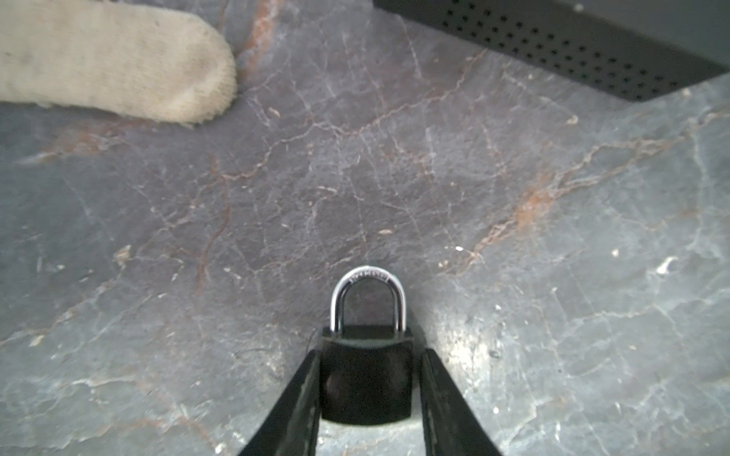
Planning a pinch grasp: is the black padlock at [366, 364] narrower than the 5 centimeters finger gap?
[A] Yes
[B] No
Answer:
[A]
Give me the range from the camera to the black padlock at [366, 364].
[A] 8 centimeters
[B] 4 centimeters
Answer:
[A]
